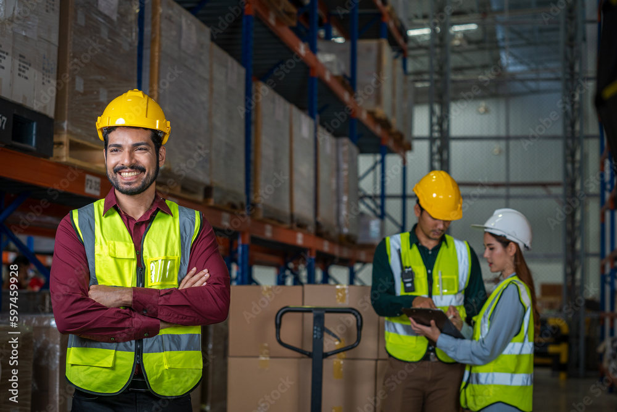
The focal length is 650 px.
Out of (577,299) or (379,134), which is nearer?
(379,134)

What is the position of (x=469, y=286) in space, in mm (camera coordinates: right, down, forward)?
(897, 449, 3631)

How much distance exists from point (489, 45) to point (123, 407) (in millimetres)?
21780

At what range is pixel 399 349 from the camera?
3.53m

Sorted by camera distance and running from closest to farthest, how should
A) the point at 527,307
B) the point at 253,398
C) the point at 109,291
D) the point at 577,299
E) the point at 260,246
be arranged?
the point at 109,291
the point at 527,307
the point at 253,398
the point at 260,246
the point at 577,299

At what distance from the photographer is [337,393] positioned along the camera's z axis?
4242 millimetres

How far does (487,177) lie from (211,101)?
16467 mm

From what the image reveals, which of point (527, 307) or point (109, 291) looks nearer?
point (109, 291)

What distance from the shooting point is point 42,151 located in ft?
10.5

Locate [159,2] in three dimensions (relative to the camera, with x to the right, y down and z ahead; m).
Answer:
(-1.01, -1.38, 4.42)

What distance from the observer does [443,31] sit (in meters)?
14.0

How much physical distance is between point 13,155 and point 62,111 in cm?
38

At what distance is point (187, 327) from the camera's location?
2293mm

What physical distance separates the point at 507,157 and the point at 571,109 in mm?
6803

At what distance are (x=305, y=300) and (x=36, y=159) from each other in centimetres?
199

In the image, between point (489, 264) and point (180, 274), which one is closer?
point (180, 274)

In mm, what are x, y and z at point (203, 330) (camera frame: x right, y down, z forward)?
(-816, 968, 5098)

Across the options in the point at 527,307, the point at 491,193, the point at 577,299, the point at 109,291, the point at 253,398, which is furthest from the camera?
the point at 491,193

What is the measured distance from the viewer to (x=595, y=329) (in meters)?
13.5

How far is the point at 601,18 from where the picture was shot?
1.18 meters

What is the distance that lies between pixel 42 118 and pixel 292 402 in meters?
2.32

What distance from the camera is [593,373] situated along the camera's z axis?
12.8 metres

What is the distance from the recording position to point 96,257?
2250 mm
